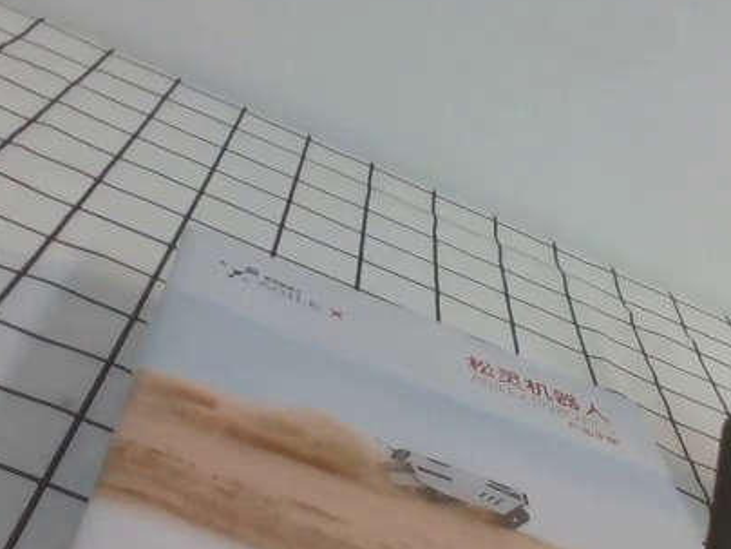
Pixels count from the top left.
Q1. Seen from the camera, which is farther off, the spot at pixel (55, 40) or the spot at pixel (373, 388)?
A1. spot at pixel (55, 40)

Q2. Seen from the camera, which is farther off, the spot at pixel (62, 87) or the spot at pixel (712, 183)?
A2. spot at pixel (712, 183)

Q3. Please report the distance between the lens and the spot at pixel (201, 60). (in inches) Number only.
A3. 30.0

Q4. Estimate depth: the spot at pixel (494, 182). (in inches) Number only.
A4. 31.0

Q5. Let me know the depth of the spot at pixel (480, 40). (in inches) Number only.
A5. 29.3

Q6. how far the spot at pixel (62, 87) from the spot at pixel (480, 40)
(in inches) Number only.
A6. 10.9

